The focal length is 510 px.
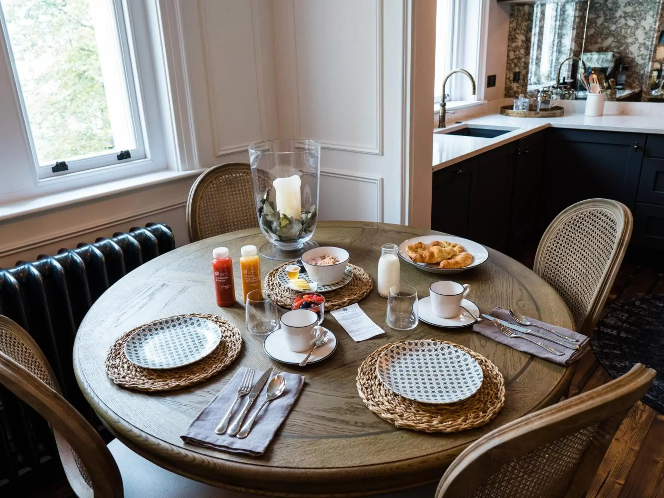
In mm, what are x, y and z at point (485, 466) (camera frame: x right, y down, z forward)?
(194, 275, 648)

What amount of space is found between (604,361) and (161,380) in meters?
2.03

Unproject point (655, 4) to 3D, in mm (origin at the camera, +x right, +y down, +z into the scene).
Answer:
(2202, -1665, 3497)

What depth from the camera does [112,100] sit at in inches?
83.8

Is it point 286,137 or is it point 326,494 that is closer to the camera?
point 326,494

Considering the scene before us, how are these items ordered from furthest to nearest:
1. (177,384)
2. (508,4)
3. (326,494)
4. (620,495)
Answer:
(508,4), (620,495), (177,384), (326,494)

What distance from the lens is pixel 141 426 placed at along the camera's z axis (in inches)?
35.5

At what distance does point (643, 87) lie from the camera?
3.70 m

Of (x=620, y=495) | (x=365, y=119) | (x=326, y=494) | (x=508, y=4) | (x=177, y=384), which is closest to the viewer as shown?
(x=326, y=494)

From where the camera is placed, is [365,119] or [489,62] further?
[489,62]

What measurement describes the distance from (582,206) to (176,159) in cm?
164

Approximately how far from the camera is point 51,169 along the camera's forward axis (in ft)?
6.43

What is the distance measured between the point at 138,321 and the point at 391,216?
1.40 meters

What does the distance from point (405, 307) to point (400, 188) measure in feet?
3.90

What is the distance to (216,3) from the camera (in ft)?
7.22

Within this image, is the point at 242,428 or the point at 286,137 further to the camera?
the point at 286,137

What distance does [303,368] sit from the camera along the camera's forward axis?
3.44ft

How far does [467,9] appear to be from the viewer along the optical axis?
3627 mm

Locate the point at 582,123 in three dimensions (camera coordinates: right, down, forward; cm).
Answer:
(162, -81, 332)

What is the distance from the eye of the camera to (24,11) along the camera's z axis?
1.78 m

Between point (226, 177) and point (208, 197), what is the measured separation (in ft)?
0.37

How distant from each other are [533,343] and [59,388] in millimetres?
1019

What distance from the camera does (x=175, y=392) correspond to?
0.99 meters
